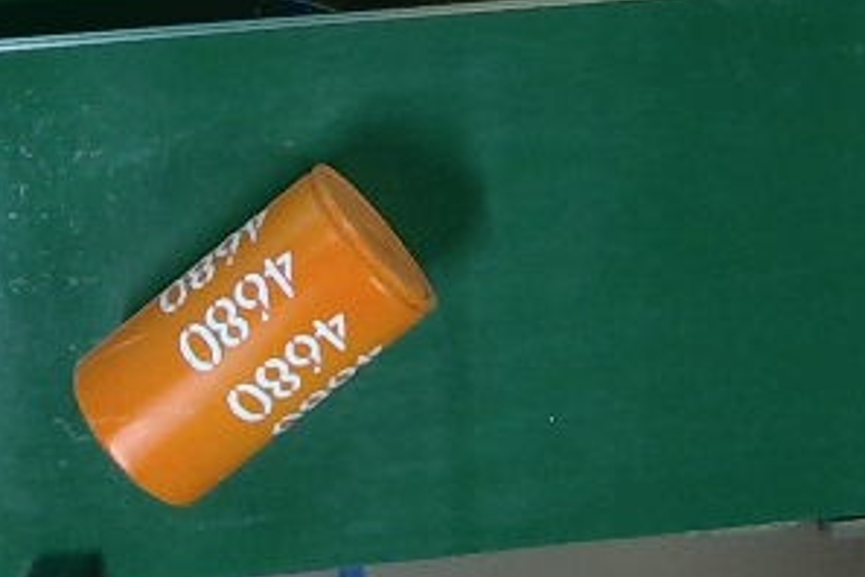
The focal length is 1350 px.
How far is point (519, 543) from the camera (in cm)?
37.1
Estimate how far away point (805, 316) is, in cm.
36.7
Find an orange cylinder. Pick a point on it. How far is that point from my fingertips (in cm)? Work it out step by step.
Where the fingertips would meet: pixel (510, 576), depth ~ 16.0 cm
Orange cylinder: pixel (310, 289), depth ~ 32.7 cm
Forward = object depth - fingertip depth = 32.7 - 16.0 = 16.7 cm
Right of the fingertips ~ -3.6 cm
Down from the fingertips ~ -0.9 cm
Total distance = sqrt(forward**2 + right**2 + down**2) = sqrt(16.7**2 + (-3.6)**2 + (-0.9)**2) = 17.1 cm
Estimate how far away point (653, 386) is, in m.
0.367
